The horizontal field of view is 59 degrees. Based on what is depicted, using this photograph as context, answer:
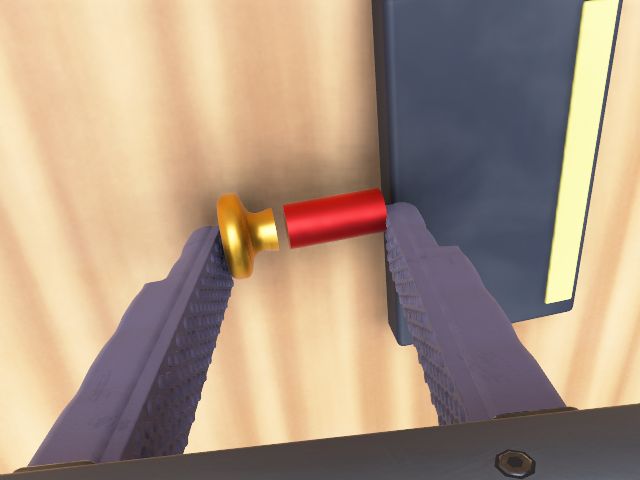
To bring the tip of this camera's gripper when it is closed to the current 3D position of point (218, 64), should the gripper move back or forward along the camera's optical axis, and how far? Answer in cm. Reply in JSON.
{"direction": "back", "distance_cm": 2.2}

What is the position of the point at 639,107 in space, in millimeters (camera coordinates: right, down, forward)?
(125, -52, 224)

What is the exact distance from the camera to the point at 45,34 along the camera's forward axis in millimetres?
173

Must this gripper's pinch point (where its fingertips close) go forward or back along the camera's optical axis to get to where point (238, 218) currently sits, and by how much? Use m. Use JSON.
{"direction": "back", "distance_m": 0.025}

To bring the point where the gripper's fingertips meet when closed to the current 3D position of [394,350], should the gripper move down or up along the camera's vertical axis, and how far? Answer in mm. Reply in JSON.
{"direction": "down", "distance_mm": 49}

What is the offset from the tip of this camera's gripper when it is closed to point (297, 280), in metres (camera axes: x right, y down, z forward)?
(-0.004, 0.015, 0.027)

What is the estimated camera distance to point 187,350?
0.463ft

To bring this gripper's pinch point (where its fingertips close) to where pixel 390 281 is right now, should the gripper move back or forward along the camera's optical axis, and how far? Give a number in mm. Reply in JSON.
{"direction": "forward", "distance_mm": 23}

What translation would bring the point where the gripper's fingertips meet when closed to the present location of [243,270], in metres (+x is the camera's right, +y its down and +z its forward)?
(-0.020, 0.008, -0.021)

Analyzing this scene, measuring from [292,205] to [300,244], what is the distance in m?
0.014

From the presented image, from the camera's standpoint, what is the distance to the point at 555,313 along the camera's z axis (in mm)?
247

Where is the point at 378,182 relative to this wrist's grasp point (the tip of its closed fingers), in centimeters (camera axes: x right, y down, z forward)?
(2.7, -2.4, 1.1)

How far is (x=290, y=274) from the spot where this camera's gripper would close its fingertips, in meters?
0.028

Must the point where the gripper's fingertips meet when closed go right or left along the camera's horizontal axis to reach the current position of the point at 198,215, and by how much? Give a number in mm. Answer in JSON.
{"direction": "left", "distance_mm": 40}

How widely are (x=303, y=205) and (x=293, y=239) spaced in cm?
1.2

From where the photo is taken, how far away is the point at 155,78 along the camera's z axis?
18.5cm

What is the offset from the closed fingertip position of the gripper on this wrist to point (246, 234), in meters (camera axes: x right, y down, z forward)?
(-0.019, -0.004, -0.023)

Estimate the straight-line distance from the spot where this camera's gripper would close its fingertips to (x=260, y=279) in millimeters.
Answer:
33

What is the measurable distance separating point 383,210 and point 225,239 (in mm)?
54

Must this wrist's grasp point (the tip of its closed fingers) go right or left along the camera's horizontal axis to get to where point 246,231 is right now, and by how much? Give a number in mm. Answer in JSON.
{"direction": "left", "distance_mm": 19}
